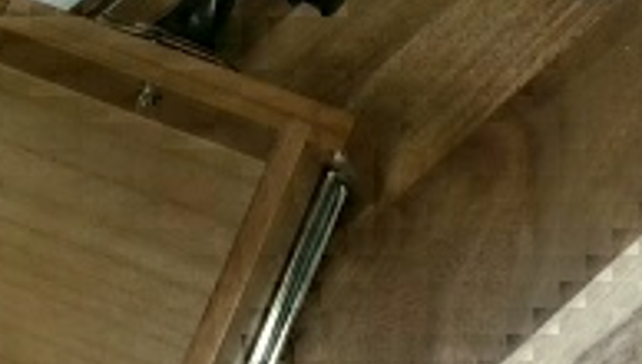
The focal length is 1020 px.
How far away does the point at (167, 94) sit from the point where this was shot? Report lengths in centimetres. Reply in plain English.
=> Maybe 31.9cm.
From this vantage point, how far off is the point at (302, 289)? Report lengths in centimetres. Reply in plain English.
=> It's about 35.3cm away.
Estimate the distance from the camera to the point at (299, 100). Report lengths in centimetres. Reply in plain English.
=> I'd say 30.5cm.
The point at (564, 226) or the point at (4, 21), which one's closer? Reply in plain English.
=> It's the point at (4, 21).
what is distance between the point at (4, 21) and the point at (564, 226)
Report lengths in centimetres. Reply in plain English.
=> That's roughly 20.9cm.
